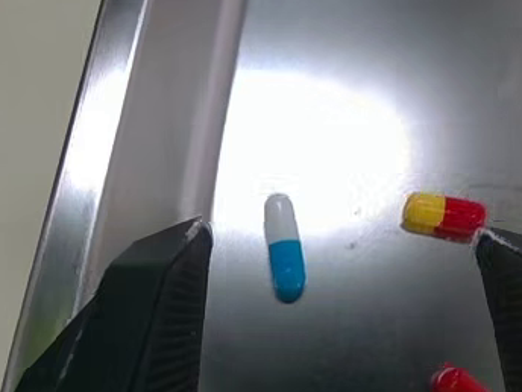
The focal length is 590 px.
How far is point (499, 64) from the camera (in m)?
0.16
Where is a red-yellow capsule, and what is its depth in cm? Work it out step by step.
Position in the image: (442, 216)
Edge pixels: (403, 209), (484, 224)
Apparent size = √((484 - 403)² + (224 - 209)²) = 82 px
True size ≈ 2.0 cm
Depth = focal length · true size / apparent size = 590 · 2.0 / 82 = 14.4 cm
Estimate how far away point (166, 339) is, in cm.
7.2
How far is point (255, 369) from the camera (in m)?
0.13
